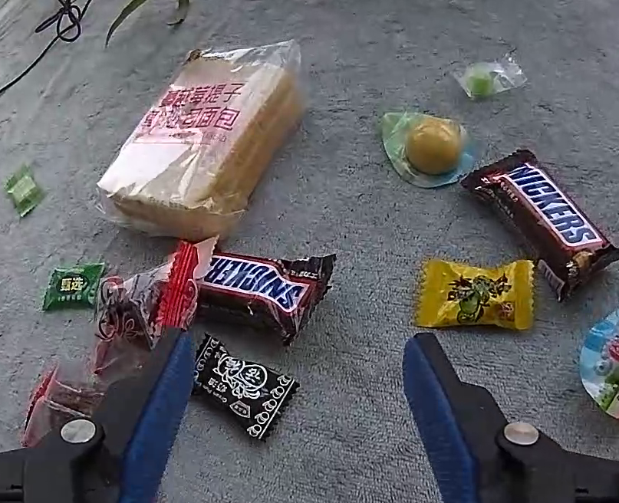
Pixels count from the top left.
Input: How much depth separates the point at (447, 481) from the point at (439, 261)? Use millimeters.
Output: around 113mm
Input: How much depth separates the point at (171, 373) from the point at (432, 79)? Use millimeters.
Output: around 154mm
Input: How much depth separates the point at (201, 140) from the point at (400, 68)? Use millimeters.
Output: around 44mm
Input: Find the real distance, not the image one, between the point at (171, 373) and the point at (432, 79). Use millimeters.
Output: around 223mm
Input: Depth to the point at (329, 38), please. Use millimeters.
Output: around 294mm
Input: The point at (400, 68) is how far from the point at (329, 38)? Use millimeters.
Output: around 61mm
